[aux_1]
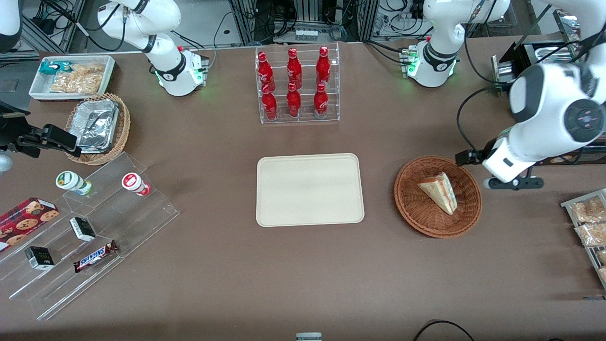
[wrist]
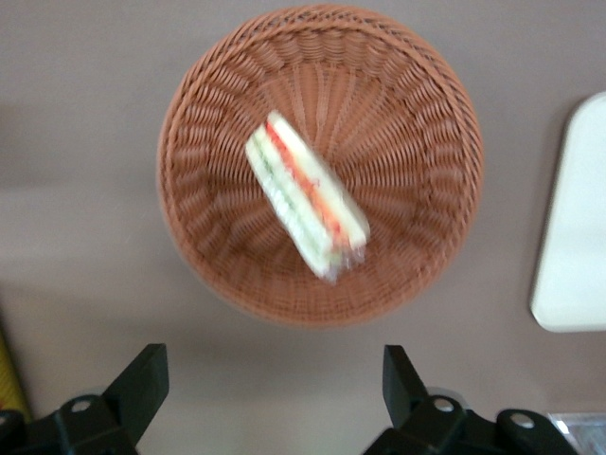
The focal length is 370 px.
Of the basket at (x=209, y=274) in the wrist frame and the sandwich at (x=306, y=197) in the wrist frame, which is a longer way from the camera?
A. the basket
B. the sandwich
A
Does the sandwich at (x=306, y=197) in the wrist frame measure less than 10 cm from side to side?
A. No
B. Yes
B
